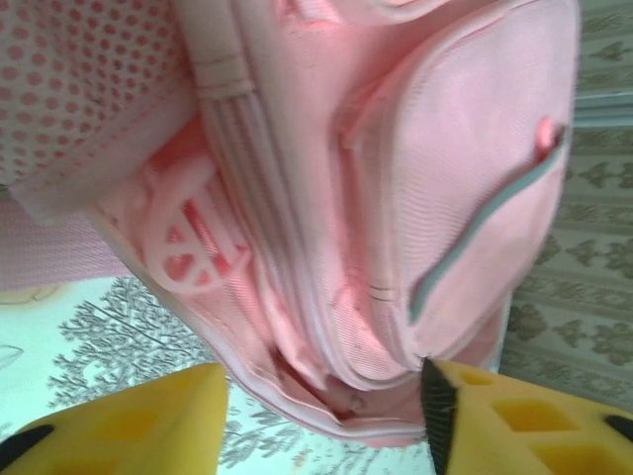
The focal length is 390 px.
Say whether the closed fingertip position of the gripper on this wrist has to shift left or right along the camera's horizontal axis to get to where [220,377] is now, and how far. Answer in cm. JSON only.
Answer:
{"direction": "left", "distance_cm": 2.5}

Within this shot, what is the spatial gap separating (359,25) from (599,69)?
26.75 inches

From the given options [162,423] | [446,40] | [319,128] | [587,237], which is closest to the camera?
[162,423]

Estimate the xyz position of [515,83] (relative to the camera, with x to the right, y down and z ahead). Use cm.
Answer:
(9.7, -7.7, 19.0)

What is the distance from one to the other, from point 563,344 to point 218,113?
74.6 centimetres

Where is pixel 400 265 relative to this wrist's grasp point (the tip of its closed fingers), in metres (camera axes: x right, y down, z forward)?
(0.027, -0.024, 0.046)

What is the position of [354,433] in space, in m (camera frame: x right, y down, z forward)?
(0.015, 0.084, 0.164)

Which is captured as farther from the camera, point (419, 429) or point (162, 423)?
point (419, 429)

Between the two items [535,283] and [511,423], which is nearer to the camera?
[511,423]

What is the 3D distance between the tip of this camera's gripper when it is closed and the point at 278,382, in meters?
0.046

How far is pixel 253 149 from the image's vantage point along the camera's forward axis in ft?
0.309

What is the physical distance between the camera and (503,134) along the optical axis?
0.641 ft

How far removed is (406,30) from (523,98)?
0.342 ft

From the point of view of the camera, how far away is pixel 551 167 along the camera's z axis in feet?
0.766

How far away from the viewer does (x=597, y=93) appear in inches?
26.10

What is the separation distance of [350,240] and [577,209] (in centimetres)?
71.3

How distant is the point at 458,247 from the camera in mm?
178

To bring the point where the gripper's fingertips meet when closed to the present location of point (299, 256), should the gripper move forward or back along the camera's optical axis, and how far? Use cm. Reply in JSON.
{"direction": "forward", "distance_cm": 2.1}

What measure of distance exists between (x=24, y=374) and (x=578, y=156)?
83.4 centimetres

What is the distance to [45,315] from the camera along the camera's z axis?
122 millimetres

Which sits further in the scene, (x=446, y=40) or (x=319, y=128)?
(x=446, y=40)

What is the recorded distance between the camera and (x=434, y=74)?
0.128 meters

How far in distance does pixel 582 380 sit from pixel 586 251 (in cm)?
21.5

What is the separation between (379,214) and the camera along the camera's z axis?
128mm

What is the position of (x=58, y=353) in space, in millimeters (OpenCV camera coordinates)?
(-86, 38, 126)

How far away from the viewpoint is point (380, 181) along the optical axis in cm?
12.3

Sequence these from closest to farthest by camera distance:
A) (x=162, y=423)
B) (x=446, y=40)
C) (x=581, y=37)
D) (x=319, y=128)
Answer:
(x=162, y=423) < (x=319, y=128) < (x=446, y=40) < (x=581, y=37)
